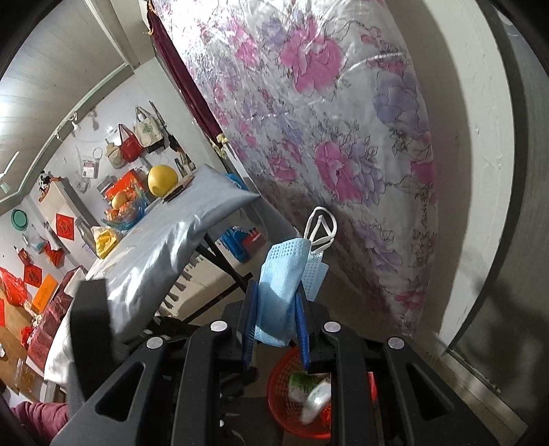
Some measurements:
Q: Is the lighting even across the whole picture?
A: No, the far left side is bright while the area near the gripper is darker.
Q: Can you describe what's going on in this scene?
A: A dark gripper is holding a pale blue face mask above a red, round container with some items inside. A large surface with a purple and pink floral pattern rises behind it, and a table with a grey cover stands to the left. Bags hang on the pale wall in the background, with red decorations further left.
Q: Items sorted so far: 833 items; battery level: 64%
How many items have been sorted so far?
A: So far, 833 items have been sorted.
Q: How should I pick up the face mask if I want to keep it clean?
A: Hold it by its white ear loops and avoid touching the main fabric.
Q: Which of the spot at pixel (394, 156) and the pale blue face mask at (280, 291) is at the front, depth-wise? Answer in a sentence.
A: I'd say the pale blue face mask at (280, 291).
